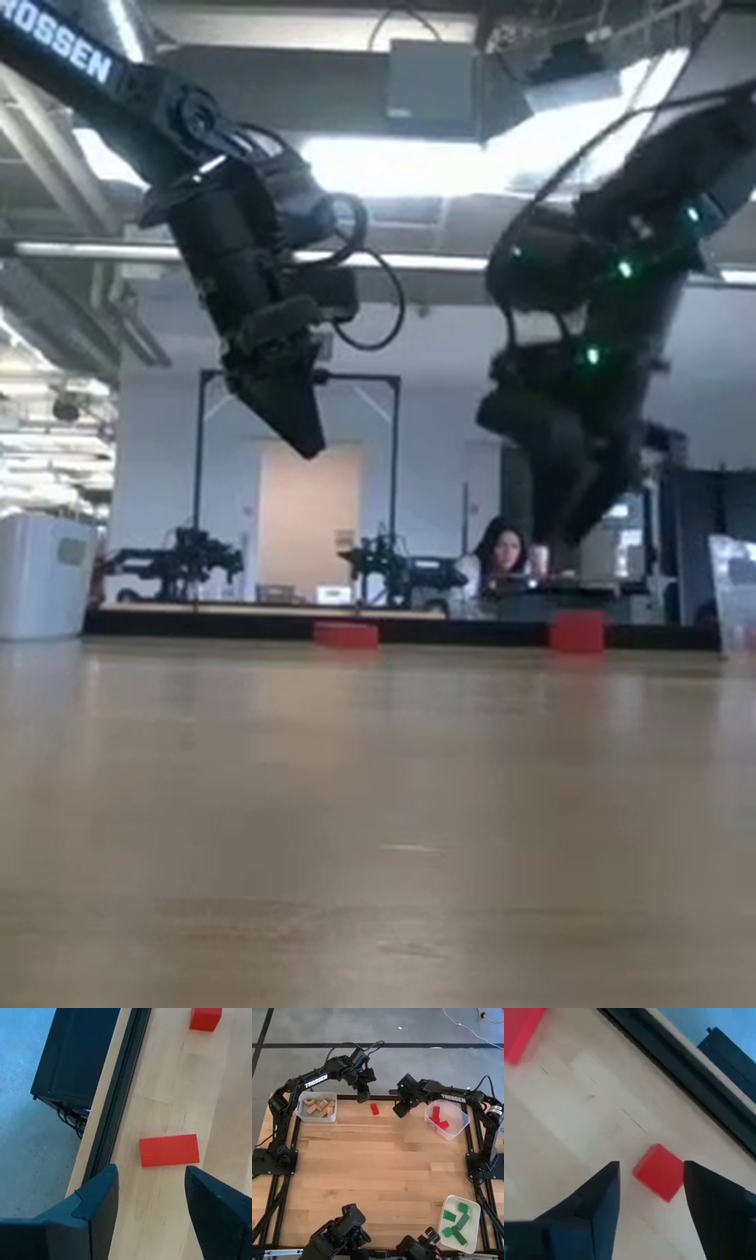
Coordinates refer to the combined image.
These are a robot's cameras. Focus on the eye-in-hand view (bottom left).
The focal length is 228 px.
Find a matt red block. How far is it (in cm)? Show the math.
Position in the image: (168, 1150)
Edges: (140, 1153), (198, 1148)
Size in pixels = sqrt((198 - 140)**2 + (1153 - 1148)**2) = 58 px
True size ~ 6.1 cm
Distance from the camera = focal length * true size / size in pixels = 228 * 6.1 / 58 = 24.0 cm
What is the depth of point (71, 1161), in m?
1.08
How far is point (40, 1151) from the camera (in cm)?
109.5
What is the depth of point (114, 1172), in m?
0.09
